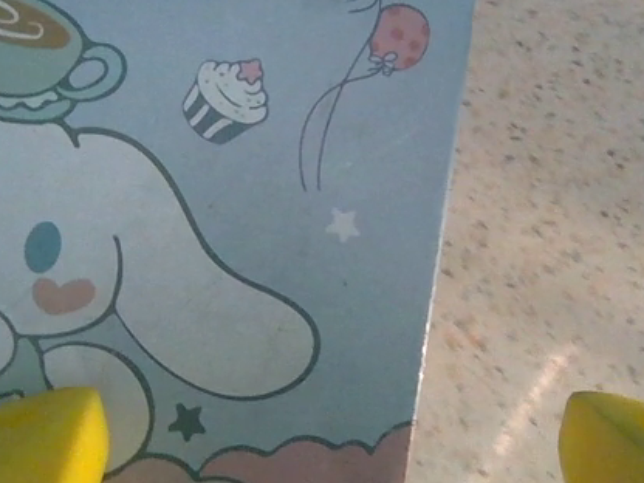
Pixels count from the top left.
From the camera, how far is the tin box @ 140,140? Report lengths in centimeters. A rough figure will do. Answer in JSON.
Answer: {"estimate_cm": 10}
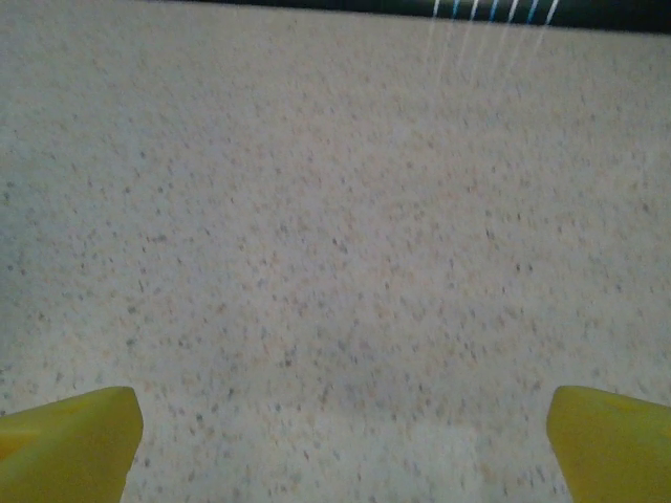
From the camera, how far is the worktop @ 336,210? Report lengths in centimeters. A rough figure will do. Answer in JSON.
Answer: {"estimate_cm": 24}
